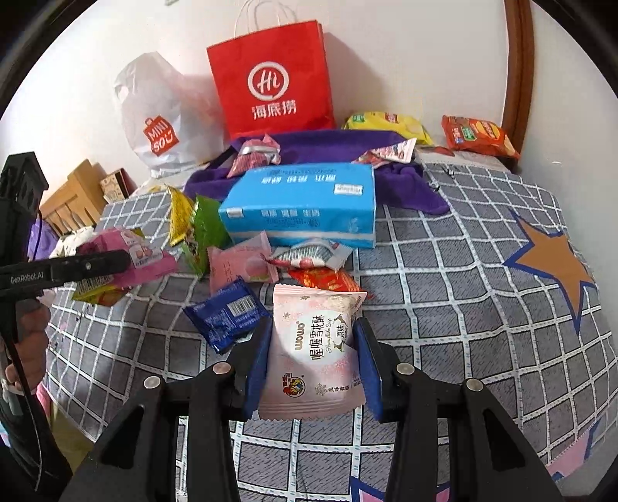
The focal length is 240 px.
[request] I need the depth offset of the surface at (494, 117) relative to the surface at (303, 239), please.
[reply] Approx. 16 cm
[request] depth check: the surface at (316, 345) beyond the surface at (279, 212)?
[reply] No
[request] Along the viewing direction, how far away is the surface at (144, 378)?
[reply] Approx. 16 cm
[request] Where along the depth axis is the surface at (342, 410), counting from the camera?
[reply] Approx. 9 cm
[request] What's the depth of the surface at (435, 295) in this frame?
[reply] Approx. 19 cm
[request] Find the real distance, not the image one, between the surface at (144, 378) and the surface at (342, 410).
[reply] Approx. 19 cm
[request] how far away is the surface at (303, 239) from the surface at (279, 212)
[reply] Approx. 4 cm
